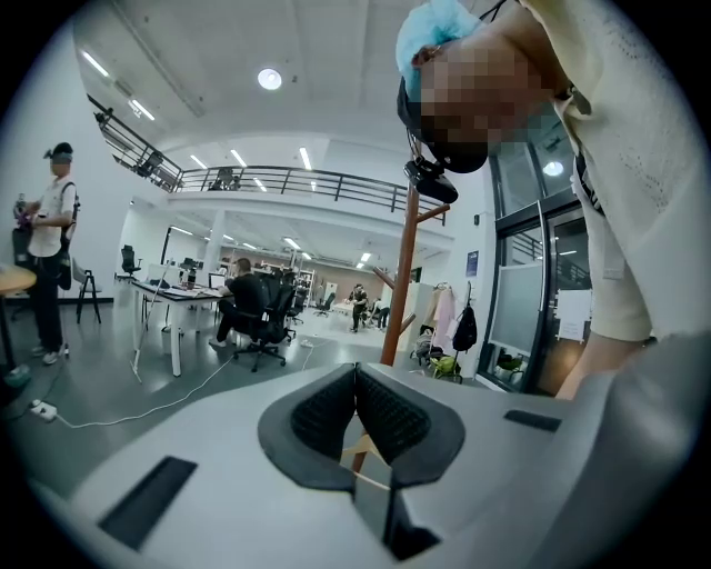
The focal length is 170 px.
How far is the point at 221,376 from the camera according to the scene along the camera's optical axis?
52.99 inches

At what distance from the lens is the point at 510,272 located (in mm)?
2184

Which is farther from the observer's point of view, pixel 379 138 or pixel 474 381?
pixel 379 138

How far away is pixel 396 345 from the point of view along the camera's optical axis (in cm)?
37.3

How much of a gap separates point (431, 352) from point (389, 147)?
495.3cm

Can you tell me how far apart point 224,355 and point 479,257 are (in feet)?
13.802

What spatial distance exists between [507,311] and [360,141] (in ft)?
16.666

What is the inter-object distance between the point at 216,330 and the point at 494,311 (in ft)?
15.838

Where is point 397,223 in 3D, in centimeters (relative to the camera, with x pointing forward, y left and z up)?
(341.8, -91.3, 125.2)

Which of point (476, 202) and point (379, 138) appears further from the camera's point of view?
point (379, 138)

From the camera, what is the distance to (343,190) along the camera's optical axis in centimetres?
370.4

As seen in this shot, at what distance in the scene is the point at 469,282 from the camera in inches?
88.21

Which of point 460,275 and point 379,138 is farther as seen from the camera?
point 379,138

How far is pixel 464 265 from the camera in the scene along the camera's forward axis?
116.18 inches

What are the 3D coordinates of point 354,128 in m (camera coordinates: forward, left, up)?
(3.360, -0.018, 3.889)

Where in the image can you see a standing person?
(51, 246)

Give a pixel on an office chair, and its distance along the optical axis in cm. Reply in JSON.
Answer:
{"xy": [258, 322], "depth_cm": 185.4}

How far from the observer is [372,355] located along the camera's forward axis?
3.079 metres

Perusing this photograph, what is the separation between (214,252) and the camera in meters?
3.221
